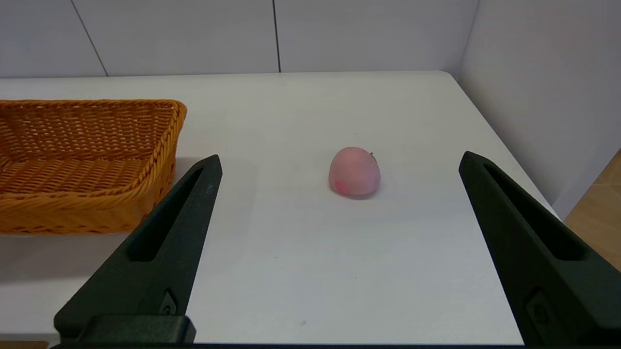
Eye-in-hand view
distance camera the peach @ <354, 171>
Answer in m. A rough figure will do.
0.38 metres
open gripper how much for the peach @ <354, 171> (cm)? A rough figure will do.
6 centimetres
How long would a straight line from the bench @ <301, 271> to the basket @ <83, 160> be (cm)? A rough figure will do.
39 centimetres
